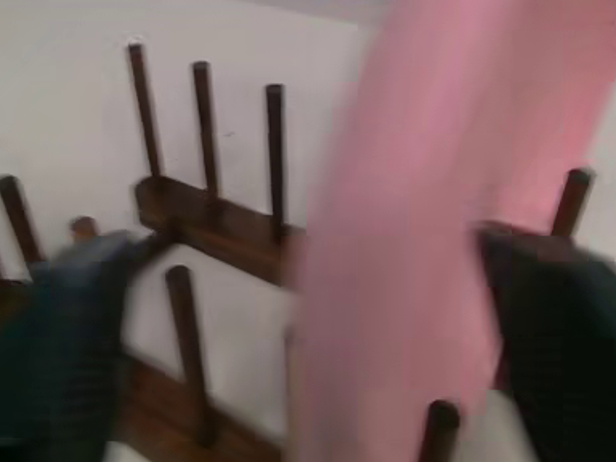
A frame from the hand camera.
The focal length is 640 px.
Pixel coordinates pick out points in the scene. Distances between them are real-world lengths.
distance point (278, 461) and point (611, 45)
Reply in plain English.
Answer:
Estimated: 16.4 cm.
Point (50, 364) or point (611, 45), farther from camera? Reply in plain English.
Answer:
It would be point (611, 45).
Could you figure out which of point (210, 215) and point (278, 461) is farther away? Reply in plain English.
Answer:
Point (210, 215).
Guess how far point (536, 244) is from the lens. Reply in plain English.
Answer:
9.4 cm.
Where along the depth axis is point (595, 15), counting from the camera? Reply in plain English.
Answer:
Its depth is about 17.6 cm.
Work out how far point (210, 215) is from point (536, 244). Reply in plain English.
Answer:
Around 23.2 cm, point to point.
